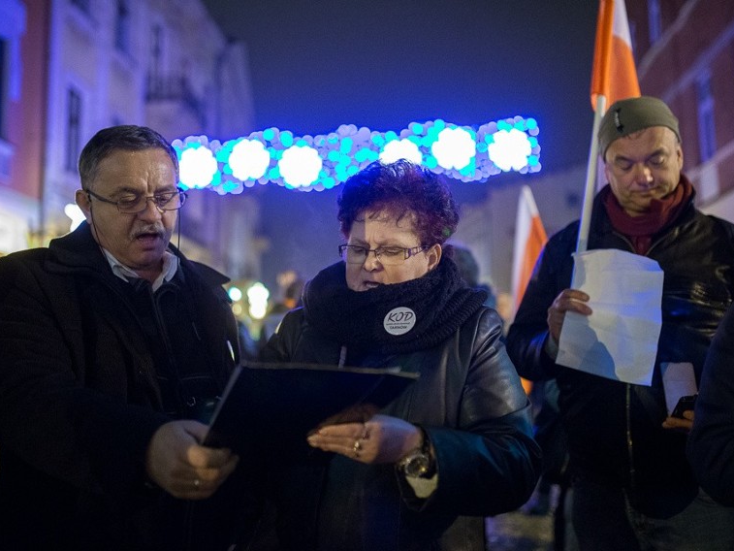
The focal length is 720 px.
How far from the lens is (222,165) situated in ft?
47.6

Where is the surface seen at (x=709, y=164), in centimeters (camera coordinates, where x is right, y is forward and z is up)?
(749, 1590, 243)

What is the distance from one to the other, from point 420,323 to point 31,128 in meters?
14.1

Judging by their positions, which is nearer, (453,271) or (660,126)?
(453,271)

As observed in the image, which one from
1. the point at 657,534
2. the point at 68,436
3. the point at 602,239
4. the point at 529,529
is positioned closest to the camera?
the point at 68,436

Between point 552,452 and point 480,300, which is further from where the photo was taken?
point 552,452

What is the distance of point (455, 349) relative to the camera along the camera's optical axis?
6.86 ft

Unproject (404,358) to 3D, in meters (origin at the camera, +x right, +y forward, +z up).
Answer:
(0.11, 2.10, -0.24)

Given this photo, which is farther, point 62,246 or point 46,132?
point 46,132

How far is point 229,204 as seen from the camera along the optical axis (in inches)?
1371

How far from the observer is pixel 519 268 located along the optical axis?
7.75 metres

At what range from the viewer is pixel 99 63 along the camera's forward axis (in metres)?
17.6

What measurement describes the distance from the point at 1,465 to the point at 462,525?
1308 millimetres

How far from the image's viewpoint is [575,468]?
2841 mm

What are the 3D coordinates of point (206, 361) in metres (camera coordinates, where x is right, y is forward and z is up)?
(-0.53, 2.36, -0.28)

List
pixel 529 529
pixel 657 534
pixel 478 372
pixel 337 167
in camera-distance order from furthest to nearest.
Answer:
pixel 337 167, pixel 529 529, pixel 657 534, pixel 478 372

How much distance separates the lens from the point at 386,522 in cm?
195

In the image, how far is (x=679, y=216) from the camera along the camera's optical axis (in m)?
2.83

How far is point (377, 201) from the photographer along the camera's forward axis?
2.24 metres

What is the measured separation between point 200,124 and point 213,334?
24.2m

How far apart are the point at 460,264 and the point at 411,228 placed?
2.84 meters

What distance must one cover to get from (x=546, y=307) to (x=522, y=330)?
143 millimetres

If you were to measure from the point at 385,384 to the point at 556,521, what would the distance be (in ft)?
7.57
